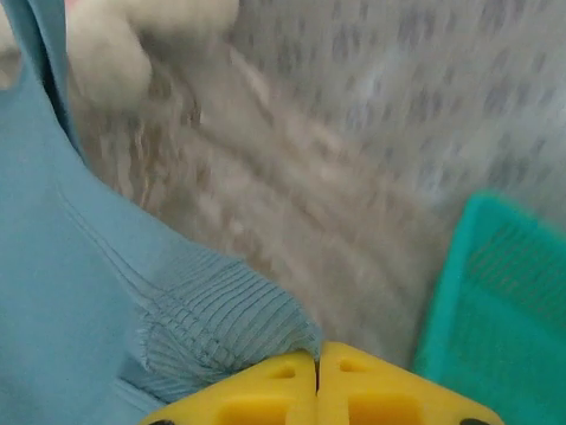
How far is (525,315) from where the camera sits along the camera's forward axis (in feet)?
1.648

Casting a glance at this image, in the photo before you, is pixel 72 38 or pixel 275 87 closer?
pixel 72 38

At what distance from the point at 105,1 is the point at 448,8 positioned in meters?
0.338

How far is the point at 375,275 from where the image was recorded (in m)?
0.479

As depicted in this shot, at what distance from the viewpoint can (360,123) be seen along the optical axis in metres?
0.566

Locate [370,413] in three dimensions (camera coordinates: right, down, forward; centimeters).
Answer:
(1.4, 3.2, 7.3)

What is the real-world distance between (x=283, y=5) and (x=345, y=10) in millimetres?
83

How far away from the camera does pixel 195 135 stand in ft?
1.648

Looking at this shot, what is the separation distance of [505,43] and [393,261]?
0.801 feet

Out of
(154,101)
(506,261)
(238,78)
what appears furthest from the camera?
(238,78)

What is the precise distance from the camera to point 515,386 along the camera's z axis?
17.87 inches

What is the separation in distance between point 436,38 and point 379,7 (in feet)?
0.226

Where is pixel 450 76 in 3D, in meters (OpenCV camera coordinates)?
(0.175, -0.142, 0.466)

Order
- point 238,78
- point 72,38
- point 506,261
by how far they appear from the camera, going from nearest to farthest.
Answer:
point 72,38 < point 506,261 < point 238,78

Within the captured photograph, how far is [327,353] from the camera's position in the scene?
0.285 feet

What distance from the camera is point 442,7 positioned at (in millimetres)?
433

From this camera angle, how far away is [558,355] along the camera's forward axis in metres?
0.494

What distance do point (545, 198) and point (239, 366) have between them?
0.485 m

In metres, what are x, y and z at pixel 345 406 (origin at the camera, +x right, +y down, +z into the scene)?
(0.009, 0.029, 0.069)

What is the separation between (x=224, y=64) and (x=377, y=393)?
0.559 m

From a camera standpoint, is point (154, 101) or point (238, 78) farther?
point (238, 78)

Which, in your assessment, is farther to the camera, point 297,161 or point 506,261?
point 297,161

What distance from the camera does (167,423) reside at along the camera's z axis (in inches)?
2.61
